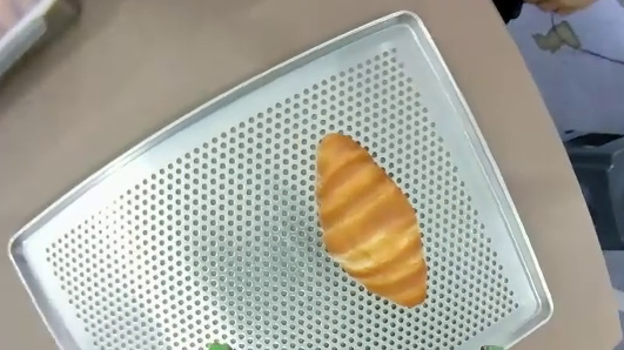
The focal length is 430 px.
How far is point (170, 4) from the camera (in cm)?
29.6
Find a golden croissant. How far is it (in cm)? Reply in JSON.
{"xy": [368, 219], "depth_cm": 29.5}
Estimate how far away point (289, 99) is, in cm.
32.2
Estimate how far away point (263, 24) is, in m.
0.312
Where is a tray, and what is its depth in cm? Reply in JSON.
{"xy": [185, 248], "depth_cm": 31.9}
